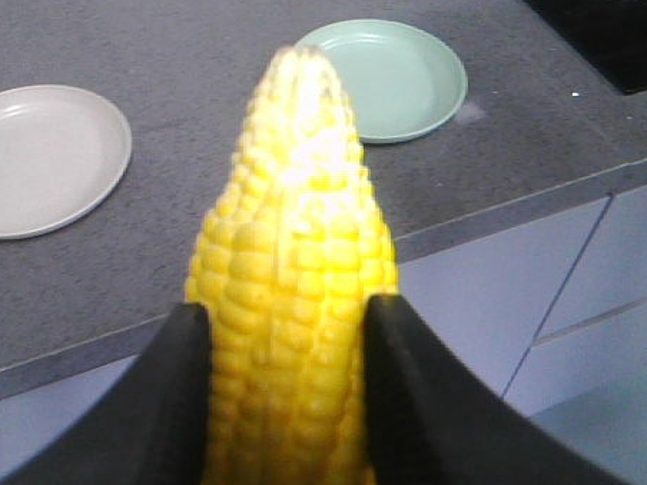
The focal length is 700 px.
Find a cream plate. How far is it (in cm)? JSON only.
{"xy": [26, 159], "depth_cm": 70.0}
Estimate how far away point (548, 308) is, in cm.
92.7
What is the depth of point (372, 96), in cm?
77.0
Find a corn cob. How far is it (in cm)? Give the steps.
Pixel: (294, 252)
Edges: (186, 295), (370, 295)
Size in pixels = 370 - 186 = 184 px
Actual size ≈ 3.1 cm
Depth = focal length · actual size / size in pixels = 700 · 3.1 / 184 = 11.8 cm
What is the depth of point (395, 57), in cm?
81.2
